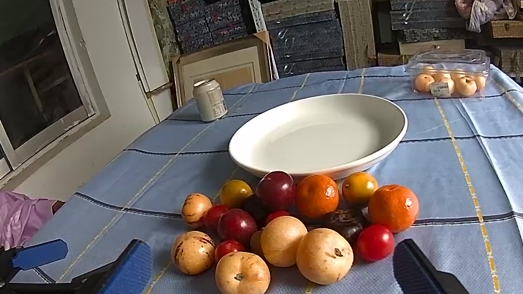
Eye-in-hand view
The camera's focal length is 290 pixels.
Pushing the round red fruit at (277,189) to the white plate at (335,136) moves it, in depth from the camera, farther
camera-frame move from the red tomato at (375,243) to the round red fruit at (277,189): 0.080 m left, 0.040 m up and 0.057 m forward
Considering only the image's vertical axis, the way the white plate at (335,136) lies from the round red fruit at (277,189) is up.
